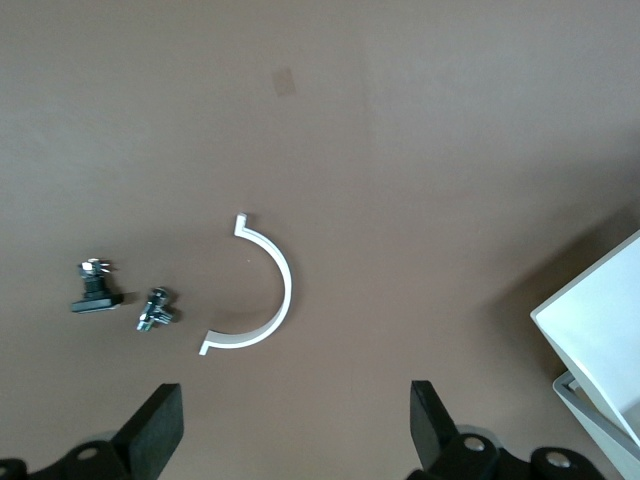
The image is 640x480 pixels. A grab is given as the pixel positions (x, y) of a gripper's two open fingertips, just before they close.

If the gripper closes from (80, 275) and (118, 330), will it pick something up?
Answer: No

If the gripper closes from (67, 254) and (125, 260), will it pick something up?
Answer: No

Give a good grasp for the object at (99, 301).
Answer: [[71, 295], [127, 295]]

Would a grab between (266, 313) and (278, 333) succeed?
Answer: Yes

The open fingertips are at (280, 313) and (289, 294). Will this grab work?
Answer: No

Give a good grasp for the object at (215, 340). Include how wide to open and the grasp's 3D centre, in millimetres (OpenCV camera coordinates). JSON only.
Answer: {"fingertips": [[274, 300], [295, 306]], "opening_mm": 30, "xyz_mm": [-51, 80, 523]}

